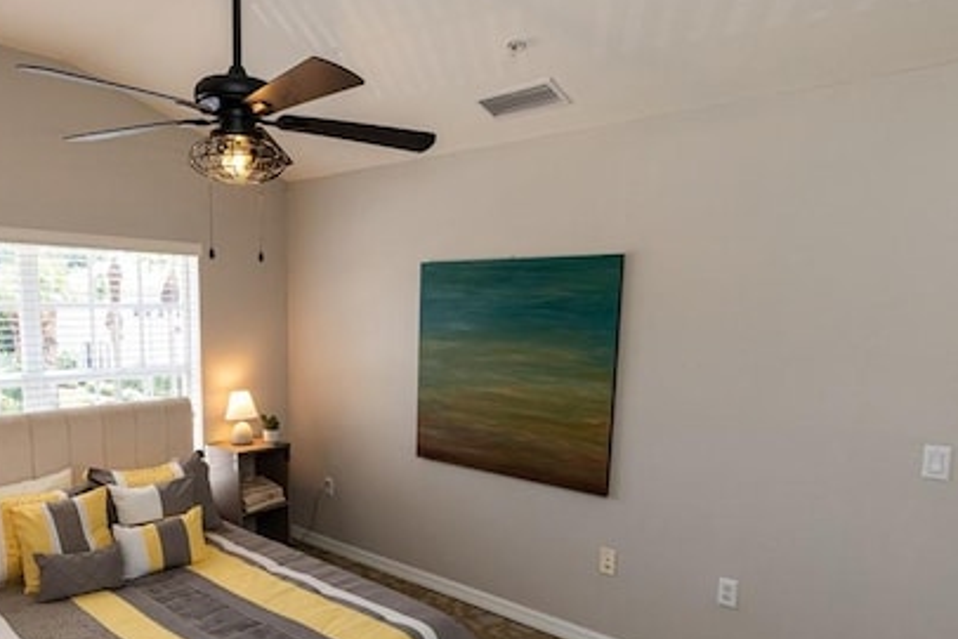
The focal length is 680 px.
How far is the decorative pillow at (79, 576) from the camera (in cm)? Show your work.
Opposite edges: (38, 580), (124, 564)
Real size ≈ 35.7 cm
Size in pixels = √((124 - 38)² + (580 - 564)²) = 87 px
Distance from the camera = focal length × real size / size in pixels = 680 × 35.7 / 87 = 279.0 cm
